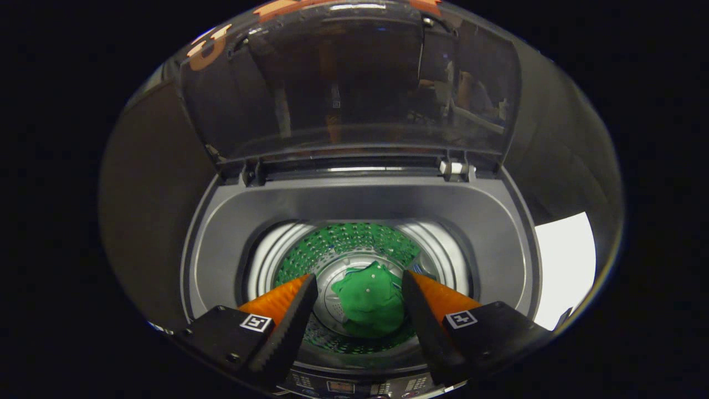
Is the point at (469, 311) farther from the camera than the point at (267, 123), or is it the other way around? Use a full sentence.
Between the point at (469, 311) and the point at (267, 123), the more distant from the lens is the point at (267, 123).
Give me the range from the camera to the point at (296, 122). Use a full sentence.
The z-distance from the camera to the point at (296, 122) is 18.2 centimeters.
Along the viewing direction, how far away is the point at (255, 136)? Use a full sentence.
The distance from the camera to the point at (255, 136) comes out to 19.0 centimeters.
Checking: how far is the point at (296, 122) from the point at (267, 123)? Use a full sentence.
The point at (296, 122) and the point at (267, 123) sit about 3.9 centimeters from each other.
Tell me how far into the scene the point at (435, 131) sits, measured from the camera. Use a full sentence.
The point at (435, 131) has a depth from the camera of 18.8 centimeters.
What is the distance between the camera and the point at (391, 111)? Use a full sentence.
The point at (391, 111) lies at roughly 17.3 centimeters from the camera.
What distance is the point at (286, 136) from the camera at? Use a full sentence.
Along the camera's viewing axis, the point at (286, 136) is 19.5 centimeters out.
Find the distance between the point at (286, 136) and the point at (391, 111). Use a full sentence.
The point at (286, 136) and the point at (391, 111) sit about 13.1 centimeters from each other.
